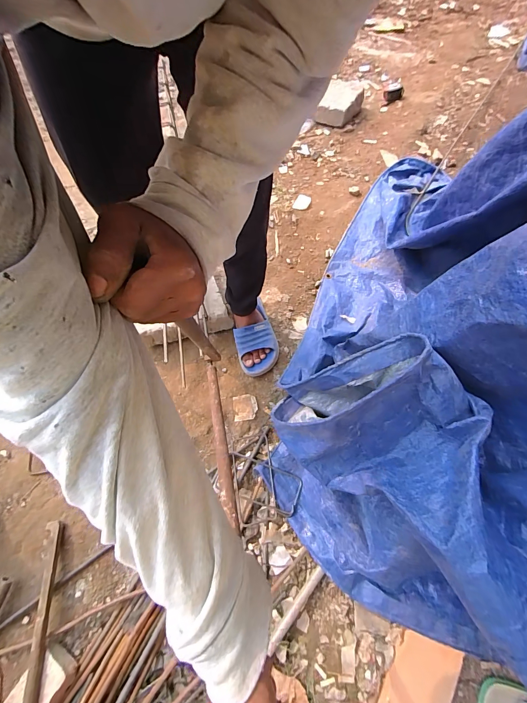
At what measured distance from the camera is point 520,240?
42.0cm

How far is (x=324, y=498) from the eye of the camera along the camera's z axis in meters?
0.70

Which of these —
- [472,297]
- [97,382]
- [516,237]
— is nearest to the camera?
[97,382]

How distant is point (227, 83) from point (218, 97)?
1.2cm

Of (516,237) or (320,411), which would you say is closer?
(516,237)

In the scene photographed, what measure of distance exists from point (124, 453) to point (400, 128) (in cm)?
161.2

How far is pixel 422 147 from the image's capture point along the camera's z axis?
1.24m

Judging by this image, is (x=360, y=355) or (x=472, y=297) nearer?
(x=472, y=297)

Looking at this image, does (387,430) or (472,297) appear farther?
(387,430)

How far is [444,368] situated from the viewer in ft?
1.60

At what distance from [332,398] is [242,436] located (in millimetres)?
279

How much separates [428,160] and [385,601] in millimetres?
1417

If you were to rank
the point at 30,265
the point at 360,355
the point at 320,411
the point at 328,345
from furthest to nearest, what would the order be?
the point at 328,345 → the point at 320,411 → the point at 360,355 → the point at 30,265

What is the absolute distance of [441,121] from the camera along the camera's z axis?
4.185 feet

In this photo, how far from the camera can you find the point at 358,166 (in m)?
1.22

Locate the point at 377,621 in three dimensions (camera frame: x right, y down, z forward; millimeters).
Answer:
(236, 555, 658)

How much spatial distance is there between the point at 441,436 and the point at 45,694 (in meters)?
0.85

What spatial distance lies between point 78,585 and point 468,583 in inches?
29.82

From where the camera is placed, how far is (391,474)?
1.697ft

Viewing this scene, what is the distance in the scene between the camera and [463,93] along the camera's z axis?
1.36 m

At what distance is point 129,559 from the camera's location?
0.756 ft

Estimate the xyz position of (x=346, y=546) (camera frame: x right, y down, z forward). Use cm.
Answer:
(17.4, 40.4, 65.8)

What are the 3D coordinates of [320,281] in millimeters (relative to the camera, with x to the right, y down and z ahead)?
(183, -226, 998)
